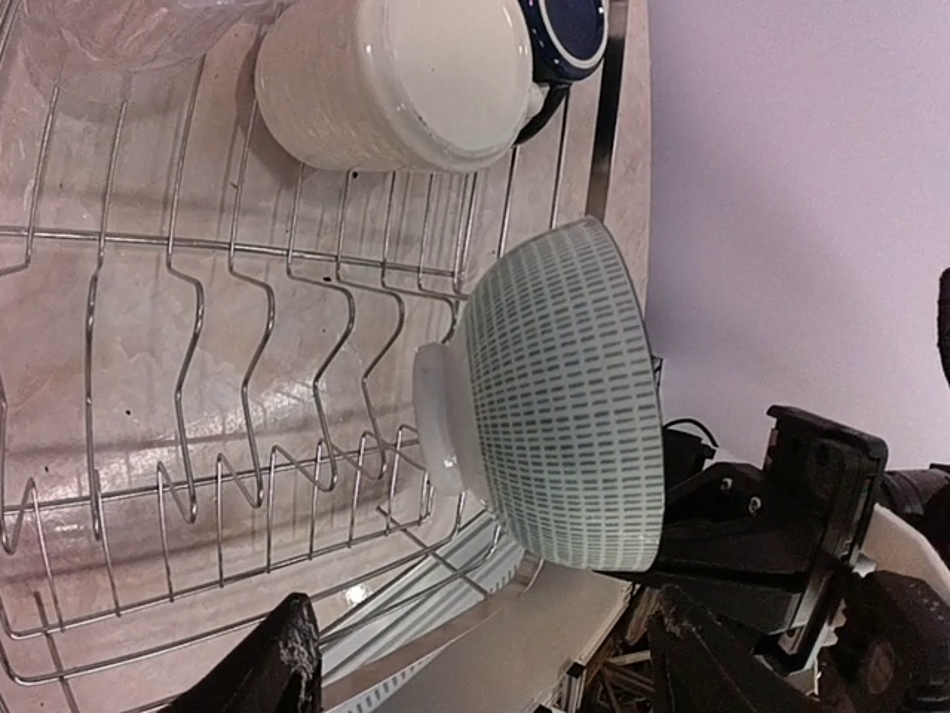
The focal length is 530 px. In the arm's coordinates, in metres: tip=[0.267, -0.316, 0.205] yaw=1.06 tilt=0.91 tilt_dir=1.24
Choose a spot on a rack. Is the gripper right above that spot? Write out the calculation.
Rack: pixel (189, 482)
Spot straight below the gripper: (145, 393)
Offset right in the picture ≈ 0.011 m
Offset up in the picture ≈ -0.053 m
Picture right, in the arm's axes = (cos(yaw), sin(yaw)) = (cos(1.06), sin(1.06)) = (0.489, 0.872)
Picture up, in the arm's axes = (-sin(yaw), cos(yaw)) = (-0.872, 0.489)
Move = offset right × picture right + offset up × picture up = 0.011 × (0.489, 0.872) + (-0.053) × (-0.872, 0.489) = (0.052, -0.016) m
Target = tip + move = (0.267, -0.316) + (0.052, -0.016) = (0.319, -0.332) m
Length of the move = √(0.052² + (-0.016)²) = 0.054 m
Lined up (within 0.02 m)? 0.054 ≥ 0.02, so no
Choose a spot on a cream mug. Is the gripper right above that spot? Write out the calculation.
Cream mug: pixel (371, 85)
Spot straight below the gripper: (145, 393)
Offset right in the picture ≈ 0.058 m
Offset up in the picture ≈ 0.116 m
Picture right, in the arm's axes = (cos(yaw), sin(yaw)) = (cos(1.06), sin(1.06)) = (0.489, 0.872)
Picture up, in the arm's axes = (-sin(yaw), cos(yaw)) = (-0.872, 0.489)
Move = offset right × picture right + offset up × picture up = 0.058 × (0.489, 0.872) + 0.116 × (-0.872, 0.489) = (-0.073, 0.107) m
Target = tip + move = (0.267, -0.316) + (-0.073, 0.107) = (0.194, -0.209) m
Length of the move = √((-0.073)² + 0.107²) = 0.130 m
Lined up (within 0.02 m)? 0.130 ≥ 0.02, so no
